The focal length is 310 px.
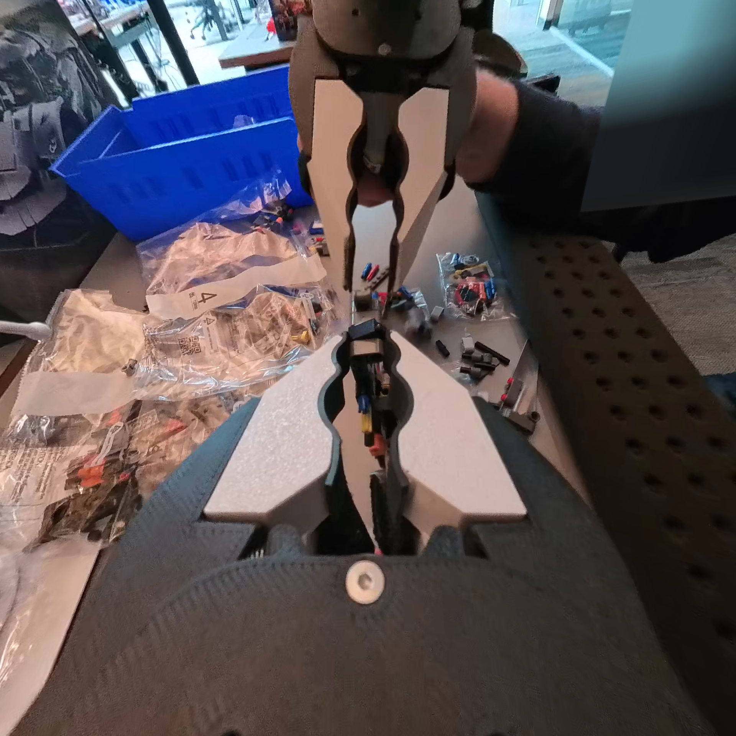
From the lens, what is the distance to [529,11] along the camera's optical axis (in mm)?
3218

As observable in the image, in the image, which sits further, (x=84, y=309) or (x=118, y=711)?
(x=84, y=309)

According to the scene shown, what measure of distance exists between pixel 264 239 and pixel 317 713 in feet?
1.278

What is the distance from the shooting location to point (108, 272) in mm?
401

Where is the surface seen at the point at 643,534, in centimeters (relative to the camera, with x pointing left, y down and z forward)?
(-14.7, 8.9, 16.5)

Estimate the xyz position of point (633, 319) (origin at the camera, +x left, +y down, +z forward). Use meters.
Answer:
(-0.206, -0.038, 0.239)

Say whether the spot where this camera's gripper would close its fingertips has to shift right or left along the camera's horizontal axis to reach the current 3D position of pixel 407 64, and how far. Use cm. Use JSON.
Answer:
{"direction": "right", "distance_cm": 1.9}

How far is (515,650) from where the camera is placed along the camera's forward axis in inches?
1.66

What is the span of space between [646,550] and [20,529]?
15.12 inches

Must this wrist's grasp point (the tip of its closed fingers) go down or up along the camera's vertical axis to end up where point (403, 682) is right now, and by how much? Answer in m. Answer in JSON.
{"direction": "down", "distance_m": 0.056}

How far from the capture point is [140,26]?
238.7 cm

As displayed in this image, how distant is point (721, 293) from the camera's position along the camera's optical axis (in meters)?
1.112

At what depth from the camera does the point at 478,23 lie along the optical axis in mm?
1219

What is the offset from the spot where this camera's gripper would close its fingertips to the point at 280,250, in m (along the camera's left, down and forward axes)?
(0.101, -0.120, 0.203)

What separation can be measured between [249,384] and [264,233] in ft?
0.646

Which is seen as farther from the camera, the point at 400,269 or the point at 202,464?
the point at 400,269

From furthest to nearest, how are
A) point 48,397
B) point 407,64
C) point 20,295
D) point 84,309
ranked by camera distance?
point 20,295 > point 84,309 > point 48,397 > point 407,64

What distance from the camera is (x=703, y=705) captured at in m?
0.132

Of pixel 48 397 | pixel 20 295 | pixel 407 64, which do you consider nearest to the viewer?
pixel 407 64

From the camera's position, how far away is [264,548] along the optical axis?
62mm

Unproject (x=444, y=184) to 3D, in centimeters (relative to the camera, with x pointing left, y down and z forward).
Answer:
(-3.9, -9.3, 15.7)

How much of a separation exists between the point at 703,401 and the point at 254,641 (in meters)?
0.279

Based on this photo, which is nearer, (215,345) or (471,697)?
(471,697)

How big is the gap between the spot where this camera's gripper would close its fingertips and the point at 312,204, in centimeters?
35.2

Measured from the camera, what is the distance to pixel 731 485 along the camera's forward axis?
17.1 cm

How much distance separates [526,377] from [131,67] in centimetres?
442.7

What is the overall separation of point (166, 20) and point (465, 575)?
63.90 inches
